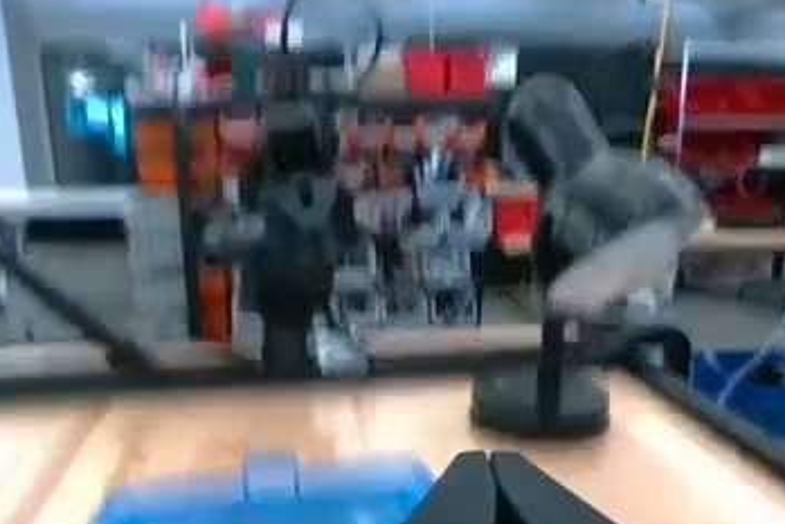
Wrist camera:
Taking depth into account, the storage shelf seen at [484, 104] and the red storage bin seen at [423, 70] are 22.3 cm apart.
